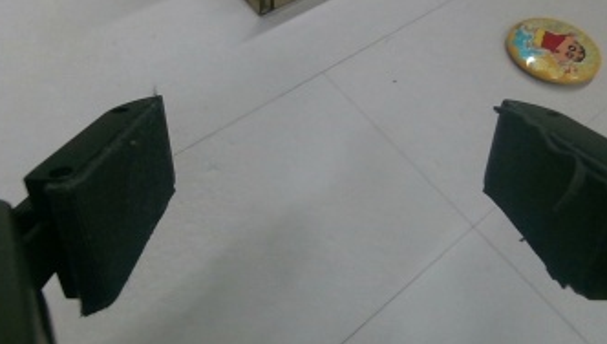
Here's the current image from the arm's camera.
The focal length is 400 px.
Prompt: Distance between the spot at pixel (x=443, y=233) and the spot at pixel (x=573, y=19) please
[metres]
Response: roughly 0.153 m

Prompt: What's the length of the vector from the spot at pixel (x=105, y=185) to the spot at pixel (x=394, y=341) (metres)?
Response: roughly 0.103 m

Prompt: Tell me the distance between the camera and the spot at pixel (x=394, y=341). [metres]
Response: roughly 0.131 m

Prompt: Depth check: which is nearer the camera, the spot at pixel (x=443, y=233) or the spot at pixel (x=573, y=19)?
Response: the spot at pixel (x=443, y=233)

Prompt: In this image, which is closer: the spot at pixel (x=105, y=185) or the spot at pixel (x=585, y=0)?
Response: the spot at pixel (x=105, y=185)

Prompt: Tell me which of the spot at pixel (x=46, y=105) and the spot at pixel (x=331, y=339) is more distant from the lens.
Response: the spot at pixel (x=46, y=105)

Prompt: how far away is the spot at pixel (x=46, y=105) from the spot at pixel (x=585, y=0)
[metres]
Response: roughly 0.279 m

